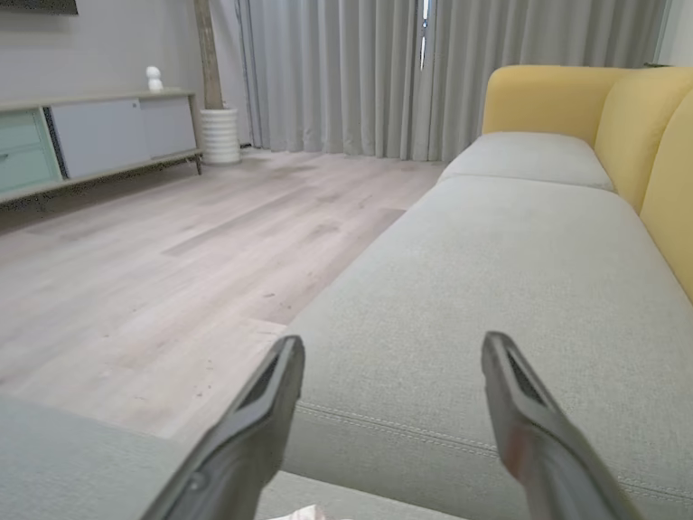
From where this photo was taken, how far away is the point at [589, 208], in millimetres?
approx. 1007mm
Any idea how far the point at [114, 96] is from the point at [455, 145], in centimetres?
approx. 217.8cm
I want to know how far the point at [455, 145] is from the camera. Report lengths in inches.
approx. 132.2in
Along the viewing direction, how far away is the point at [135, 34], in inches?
approx. 113.2in
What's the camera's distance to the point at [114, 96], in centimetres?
approx. 236.8cm
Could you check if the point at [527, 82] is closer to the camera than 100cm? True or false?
false
